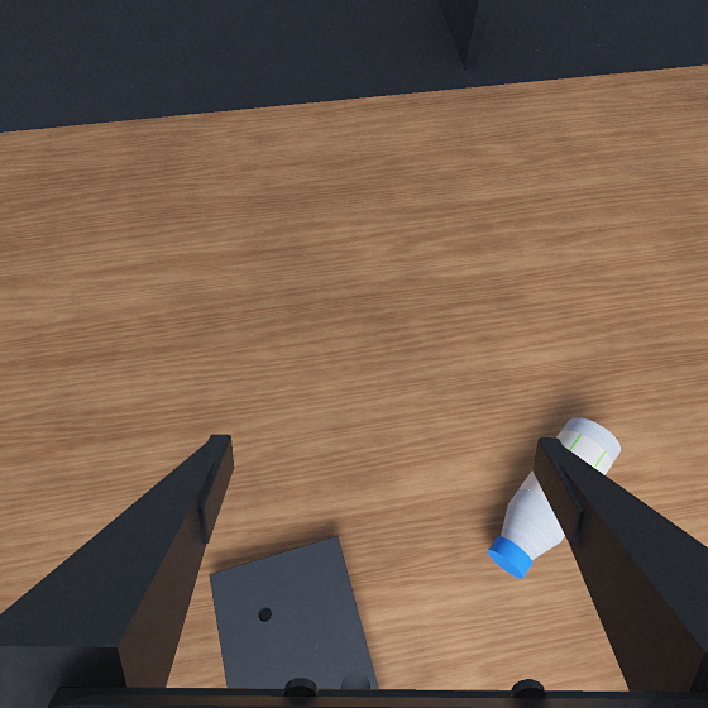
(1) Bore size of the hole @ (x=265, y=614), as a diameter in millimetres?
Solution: 10 mm
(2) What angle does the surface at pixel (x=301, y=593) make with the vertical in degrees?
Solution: 90°
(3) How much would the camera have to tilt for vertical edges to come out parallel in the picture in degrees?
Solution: 63°
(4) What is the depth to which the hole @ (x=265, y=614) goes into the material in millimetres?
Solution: 9 mm
